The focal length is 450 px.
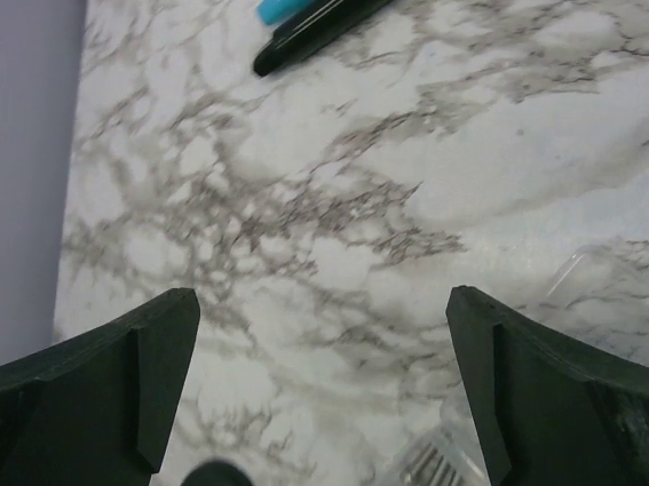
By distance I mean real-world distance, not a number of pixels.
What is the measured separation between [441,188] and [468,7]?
0.127m

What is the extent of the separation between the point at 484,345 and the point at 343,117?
27.8 centimetres

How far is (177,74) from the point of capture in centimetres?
49.0

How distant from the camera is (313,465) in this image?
0.353 metres

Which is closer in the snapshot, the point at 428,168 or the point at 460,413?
the point at 460,413

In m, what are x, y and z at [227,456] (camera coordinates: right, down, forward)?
(-0.087, 0.192, 0.407)

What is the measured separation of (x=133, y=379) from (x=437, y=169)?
0.828ft

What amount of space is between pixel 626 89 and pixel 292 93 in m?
0.252

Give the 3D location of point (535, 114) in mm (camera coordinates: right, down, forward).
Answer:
(132, -80, 274)

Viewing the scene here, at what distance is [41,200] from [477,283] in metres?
0.607

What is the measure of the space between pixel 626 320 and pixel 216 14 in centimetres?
45.0

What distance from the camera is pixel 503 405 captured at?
101mm

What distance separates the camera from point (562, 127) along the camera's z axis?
264 mm

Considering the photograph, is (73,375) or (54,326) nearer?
(73,375)

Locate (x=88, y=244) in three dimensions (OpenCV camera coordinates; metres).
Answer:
(-0.297, 0.001, 0.573)

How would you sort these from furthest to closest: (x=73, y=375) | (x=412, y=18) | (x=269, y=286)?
(x=269, y=286) > (x=412, y=18) > (x=73, y=375)

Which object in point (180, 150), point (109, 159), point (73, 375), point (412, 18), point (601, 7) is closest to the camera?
point (73, 375)

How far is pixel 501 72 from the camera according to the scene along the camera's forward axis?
28.8 centimetres

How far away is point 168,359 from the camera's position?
12.6cm

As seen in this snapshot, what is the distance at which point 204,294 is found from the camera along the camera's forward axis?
0.440 metres

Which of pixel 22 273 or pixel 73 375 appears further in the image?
pixel 22 273

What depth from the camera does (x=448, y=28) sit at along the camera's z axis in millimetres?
312

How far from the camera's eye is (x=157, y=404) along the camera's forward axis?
0.386 feet
